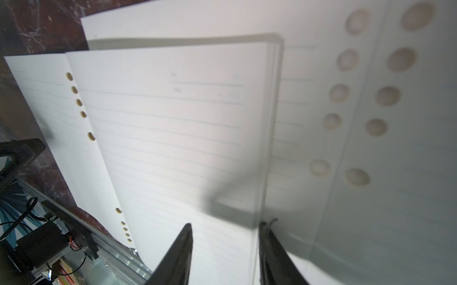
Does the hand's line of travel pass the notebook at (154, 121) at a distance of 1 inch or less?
Nope
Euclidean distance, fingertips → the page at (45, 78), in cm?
My estimate: 20 centimetres.
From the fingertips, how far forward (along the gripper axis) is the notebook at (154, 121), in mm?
Roughly 24 millimetres ahead of the tips.
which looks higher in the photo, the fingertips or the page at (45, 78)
In the photo, the page at (45, 78) appears higher than the fingertips.
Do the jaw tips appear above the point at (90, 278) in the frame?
Yep.
